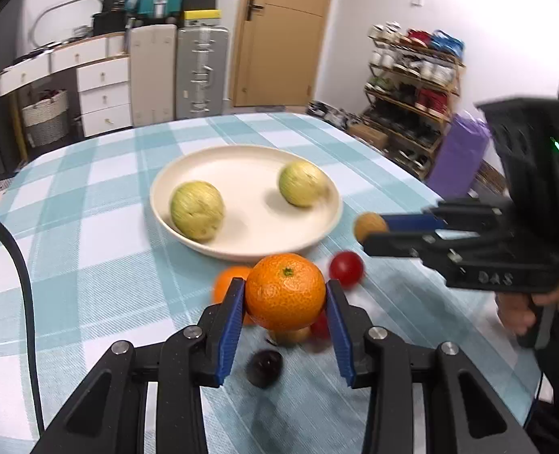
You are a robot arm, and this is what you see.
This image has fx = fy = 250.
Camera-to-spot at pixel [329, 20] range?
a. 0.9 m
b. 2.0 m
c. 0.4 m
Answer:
b.
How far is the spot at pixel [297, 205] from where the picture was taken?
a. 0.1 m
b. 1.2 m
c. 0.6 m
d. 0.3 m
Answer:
d.
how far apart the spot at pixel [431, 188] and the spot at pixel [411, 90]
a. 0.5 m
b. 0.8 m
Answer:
b.
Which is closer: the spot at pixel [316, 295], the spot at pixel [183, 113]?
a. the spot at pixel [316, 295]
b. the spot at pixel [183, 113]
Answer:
a.
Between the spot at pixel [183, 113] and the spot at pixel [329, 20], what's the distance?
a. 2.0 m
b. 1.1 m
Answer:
a.
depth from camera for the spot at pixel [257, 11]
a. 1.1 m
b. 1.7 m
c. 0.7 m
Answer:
b.
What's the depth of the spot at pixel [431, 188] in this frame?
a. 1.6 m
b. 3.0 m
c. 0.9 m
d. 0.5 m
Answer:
a.
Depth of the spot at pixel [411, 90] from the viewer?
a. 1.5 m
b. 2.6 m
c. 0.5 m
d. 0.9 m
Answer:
a.
